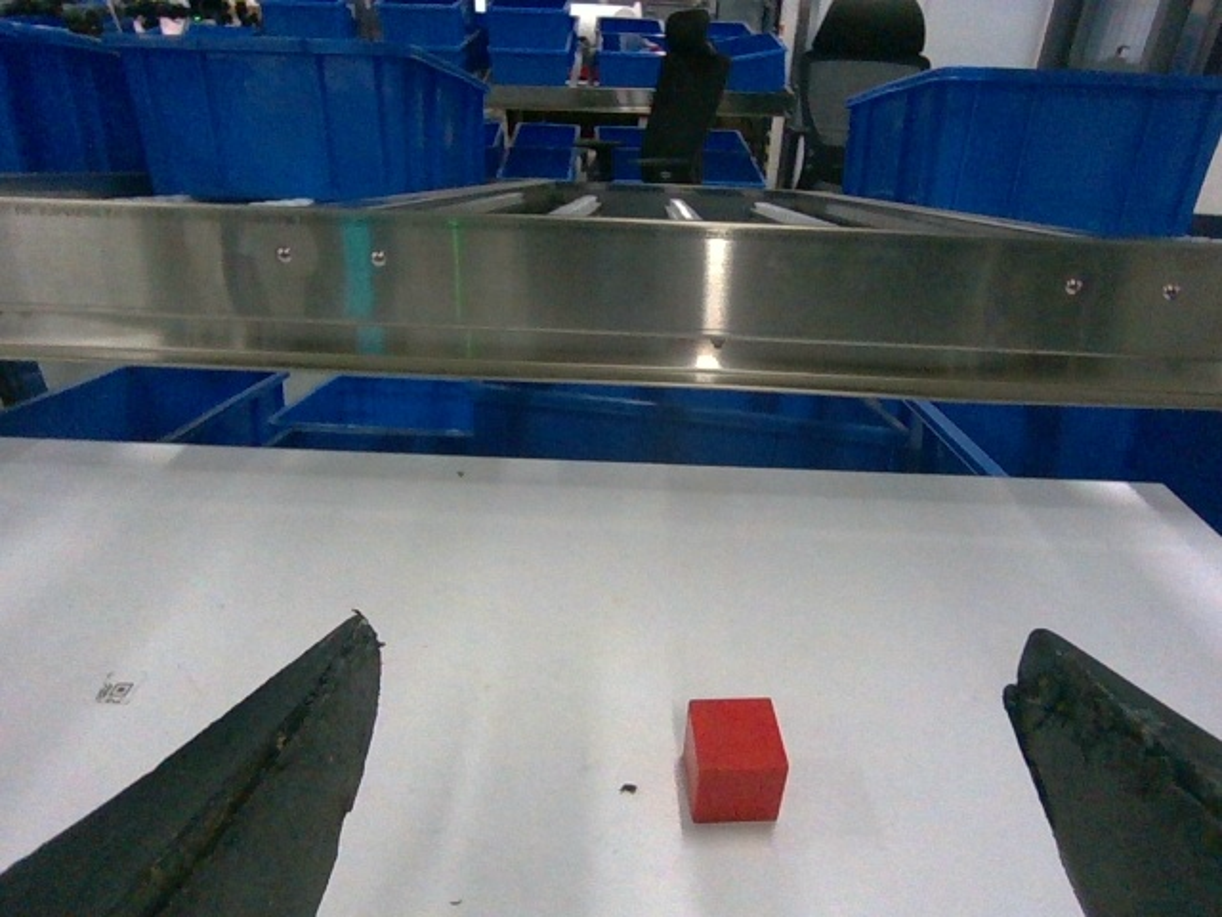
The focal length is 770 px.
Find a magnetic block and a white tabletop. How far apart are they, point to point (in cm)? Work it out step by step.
Magnetic block: pixel (734, 757), depth ≈ 29.6 cm
White tabletop: pixel (571, 554), depth ≈ 46.3 cm
Gap in the image plane ≈ 9.7 cm
Depth gap = 46.3 − 29.6 = 16.7 cm
Total distance = √(gap in the image plane² + depth gap²) = √(9.7² + 16.7²) = 19.3 cm
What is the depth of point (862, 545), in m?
0.486
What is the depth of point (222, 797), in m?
0.068
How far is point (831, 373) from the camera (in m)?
0.500
